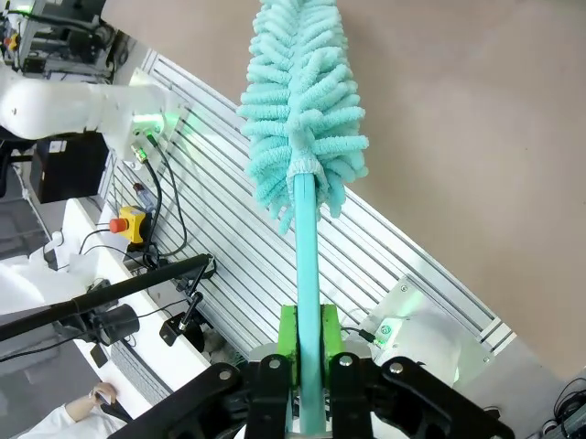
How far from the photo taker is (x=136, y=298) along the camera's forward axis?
73.8 cm

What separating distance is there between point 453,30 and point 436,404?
406mm

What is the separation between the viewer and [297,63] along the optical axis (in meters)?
0.153

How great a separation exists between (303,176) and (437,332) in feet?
1.514

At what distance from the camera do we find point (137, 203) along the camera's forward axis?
822mm

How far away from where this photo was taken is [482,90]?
31.9 centimetres

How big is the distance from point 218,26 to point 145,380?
86.4cm

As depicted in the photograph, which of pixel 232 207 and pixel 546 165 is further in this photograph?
pixel 232 207

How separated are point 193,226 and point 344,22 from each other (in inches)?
21.52

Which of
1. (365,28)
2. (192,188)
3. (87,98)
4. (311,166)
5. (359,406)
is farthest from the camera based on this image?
(192,188)

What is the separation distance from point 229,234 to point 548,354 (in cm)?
63.0

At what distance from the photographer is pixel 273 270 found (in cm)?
66.3

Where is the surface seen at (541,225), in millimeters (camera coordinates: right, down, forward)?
(298, -2, 313)

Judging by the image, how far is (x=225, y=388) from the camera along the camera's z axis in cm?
9.3

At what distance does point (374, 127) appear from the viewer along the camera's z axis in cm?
39.0

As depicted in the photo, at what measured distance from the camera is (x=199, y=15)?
475 mm

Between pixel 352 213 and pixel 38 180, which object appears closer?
pixel 352 213

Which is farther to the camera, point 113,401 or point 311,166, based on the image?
point 113,401

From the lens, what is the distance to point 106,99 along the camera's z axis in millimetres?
584

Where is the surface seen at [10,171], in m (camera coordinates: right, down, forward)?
(-3.538, -0.702, 3.040)

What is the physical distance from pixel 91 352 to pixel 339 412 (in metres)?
1.219

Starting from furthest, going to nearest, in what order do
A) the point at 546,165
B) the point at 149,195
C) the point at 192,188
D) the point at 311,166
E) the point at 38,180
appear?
the point at 38,180
the point at 149,195
the point at 192,188
the point at 546,165
the point at 311,166

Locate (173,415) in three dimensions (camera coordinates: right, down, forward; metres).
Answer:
(-0.034, 0.055, 0.081)
